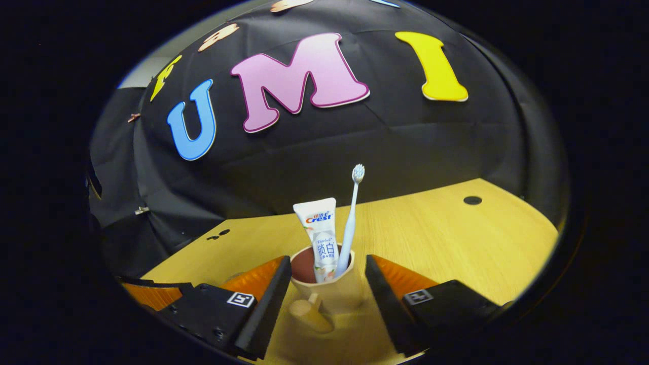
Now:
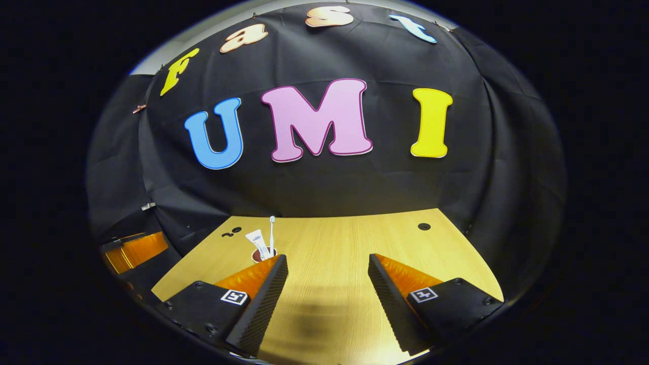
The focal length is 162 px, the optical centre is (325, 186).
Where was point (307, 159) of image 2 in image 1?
[285, 121]
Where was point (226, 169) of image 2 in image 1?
[204, 156]
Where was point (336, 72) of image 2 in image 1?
[306, 34]
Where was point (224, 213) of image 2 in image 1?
[219, 217]
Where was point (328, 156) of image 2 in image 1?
[313, 112]
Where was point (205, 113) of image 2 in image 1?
[182, 103]
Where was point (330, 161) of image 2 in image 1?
[317, 118]
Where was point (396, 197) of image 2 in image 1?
[423, 164]
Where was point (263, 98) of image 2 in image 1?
[233, 71]
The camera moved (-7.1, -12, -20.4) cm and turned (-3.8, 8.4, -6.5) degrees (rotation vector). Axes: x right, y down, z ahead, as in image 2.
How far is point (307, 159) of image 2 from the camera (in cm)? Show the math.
Match in image 1: (285, 121)
Lens distortion: too large to triangulate
Depth ≈ 57.5 cm
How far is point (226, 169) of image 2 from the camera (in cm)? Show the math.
Match in image 1: (204, 156)
Lens distortion: too large to triangulate
Depth ≈ 60.5 cm
